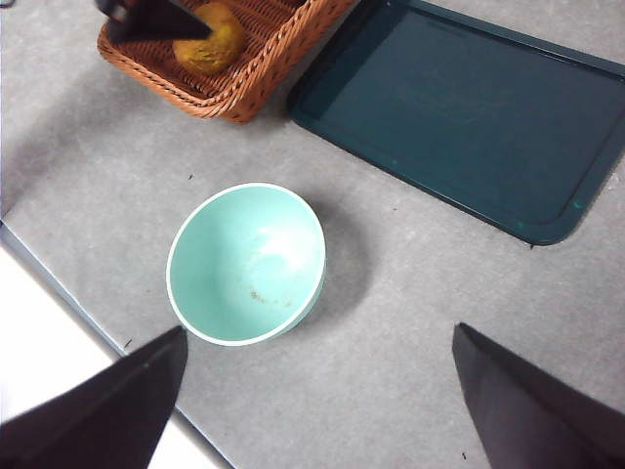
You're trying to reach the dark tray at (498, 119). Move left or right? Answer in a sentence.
To reach the dark tray at (498, 119), the hand has to go right.

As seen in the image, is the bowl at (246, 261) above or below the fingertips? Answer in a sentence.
The bowl at (246, 261) appears above the fingertips in the image.

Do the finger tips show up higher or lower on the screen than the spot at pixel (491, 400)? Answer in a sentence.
In the frame, the finger tips appear higher than the spot at pixel (491, 400).

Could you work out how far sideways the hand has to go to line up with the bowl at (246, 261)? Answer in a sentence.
The lateral move that lines the hand up with the bowl at (246, 261) is 6.2 cm left.

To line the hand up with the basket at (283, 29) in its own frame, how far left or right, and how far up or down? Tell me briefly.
Move 3.1 cm left and 9.7 cm up.

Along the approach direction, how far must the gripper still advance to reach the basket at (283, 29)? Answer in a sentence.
The fingertips would come level with the basket at (283, 29) after a forward move of 30.5 cm.

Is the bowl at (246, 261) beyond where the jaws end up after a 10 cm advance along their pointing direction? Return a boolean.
true

